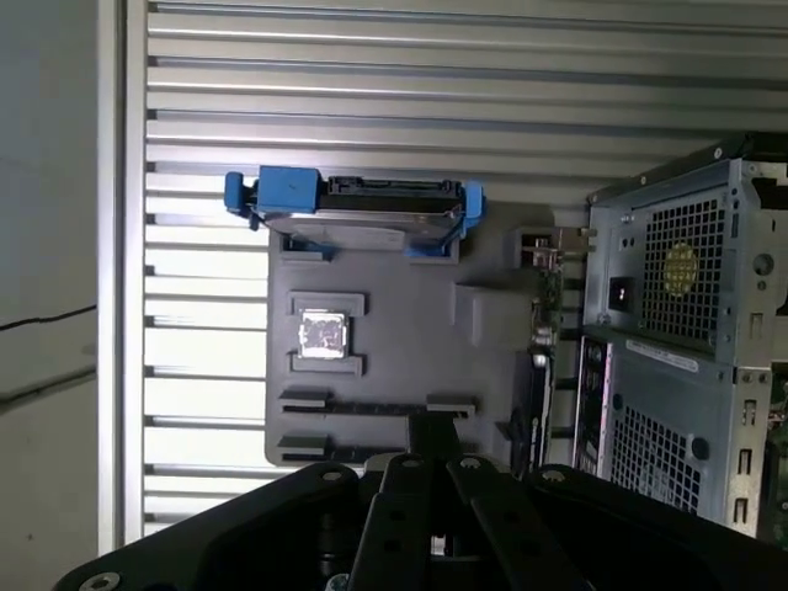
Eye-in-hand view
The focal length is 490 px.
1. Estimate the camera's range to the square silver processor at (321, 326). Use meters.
around 0.357 m
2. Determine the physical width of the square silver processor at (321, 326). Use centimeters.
around 3.6 cm
